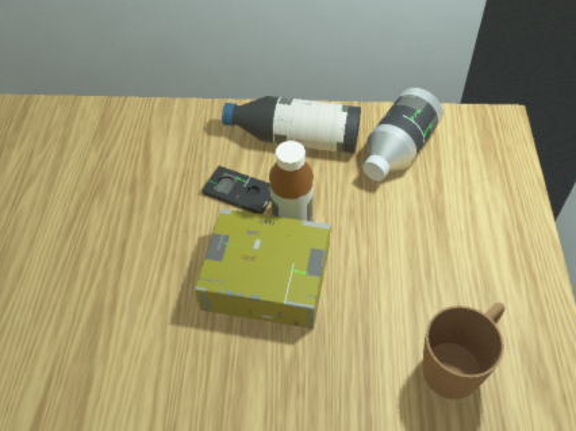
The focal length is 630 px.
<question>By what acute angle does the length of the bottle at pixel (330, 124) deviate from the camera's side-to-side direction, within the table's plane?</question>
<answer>about 11 deg</answer>
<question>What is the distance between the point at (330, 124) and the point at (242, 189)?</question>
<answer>about 13.4 cm</answer>
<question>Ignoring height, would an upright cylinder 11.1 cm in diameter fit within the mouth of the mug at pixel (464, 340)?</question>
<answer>nope</answer>
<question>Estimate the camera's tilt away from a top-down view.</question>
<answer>about 36 deg</answer>
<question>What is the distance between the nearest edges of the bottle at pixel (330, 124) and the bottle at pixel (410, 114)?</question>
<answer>about 1.3 cm</answer>
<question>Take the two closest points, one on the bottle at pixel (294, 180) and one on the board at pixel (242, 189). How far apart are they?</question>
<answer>about 1.3 cm</answer>
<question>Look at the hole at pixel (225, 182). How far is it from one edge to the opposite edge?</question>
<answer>about 2.2 cm</answer>
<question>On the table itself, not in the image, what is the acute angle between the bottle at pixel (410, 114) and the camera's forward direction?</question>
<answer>about 35 deg</answer>
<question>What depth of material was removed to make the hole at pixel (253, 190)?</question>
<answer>about 0.6 cm</answer>
